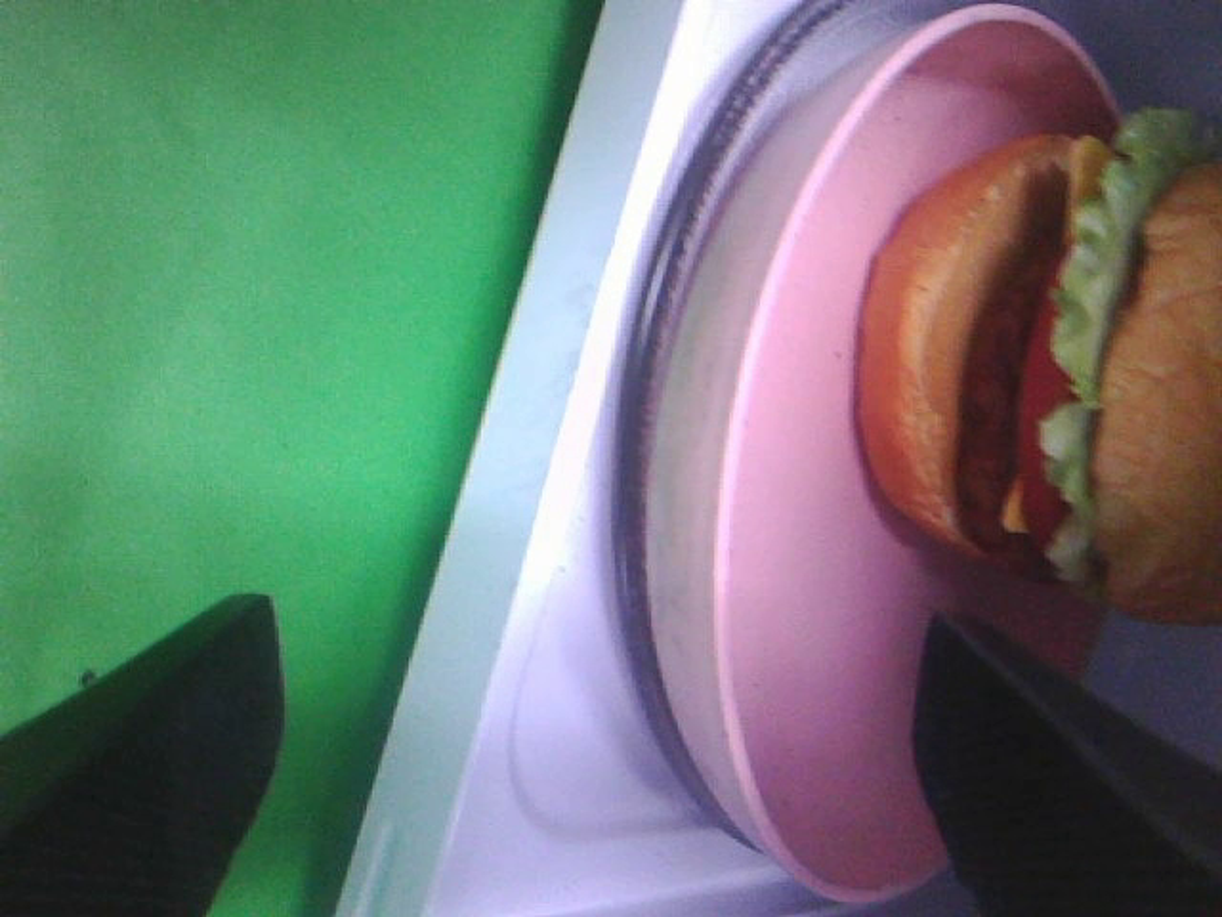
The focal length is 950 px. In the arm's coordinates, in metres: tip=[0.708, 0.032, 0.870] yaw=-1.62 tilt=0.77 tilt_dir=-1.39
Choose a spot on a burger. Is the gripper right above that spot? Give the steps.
Burger: at (1032, 363)
Spot straight below the gripper: (281, 516)
Error right in the image ≈ 0.122 m
Error up in the image ≈ 0.028 m
Image right, in the arm's axes = (cos(yaw), sin(yaw)) = (cos(-1.62), sin(-1.62)) = (-0.049, -0.999)
Image up, in the arm's axes = (-sin(yaw), cos(yaw)) = (0.999, -0.049)
Move = error right × image right + error up × image up = 0.122 × (-0.049, -0.999) + 0.028 × (0.999, -0.049) = (0.022, -0.123) m
Goal = tip + move = (0.708, 0.032) + (0.022, -0.123) = (0.730, -0.091) m
Length of the move = √(0.022² + (-0.123)²) = 0.125 m
Lined up (within 0.02 m)? 0.125 ≥ 0.02, so no
